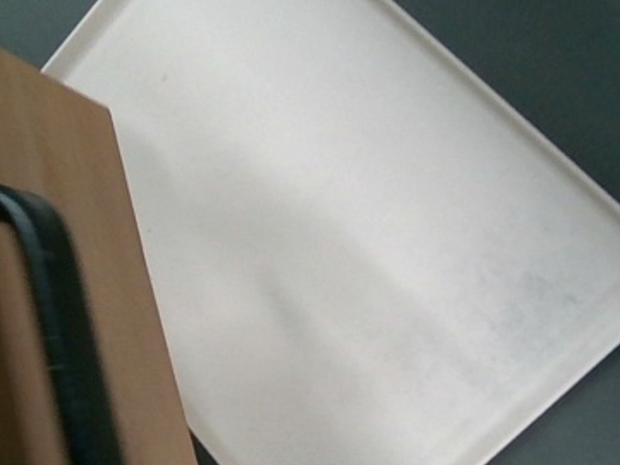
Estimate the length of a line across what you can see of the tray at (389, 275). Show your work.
Actual span: about 38.3 cm
Edges: (89, 13), (513, 436)
Span in pixels = sqrt((513 - 89)^2 + (436 - 13)^2) = 599 px
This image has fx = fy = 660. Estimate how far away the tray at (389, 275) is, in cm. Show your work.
Distance from the camera = focal length * actual span / span in pixels = 660 * 38.3 / 599 = 42.2 cm
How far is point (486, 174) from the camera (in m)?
0.376
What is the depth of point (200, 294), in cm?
42.3
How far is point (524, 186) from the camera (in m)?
0.370
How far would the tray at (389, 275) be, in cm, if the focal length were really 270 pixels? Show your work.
Distance from the camera = focal length * actual span / span in pixels = 270 * 38.3 / 599 = 17.3 cm
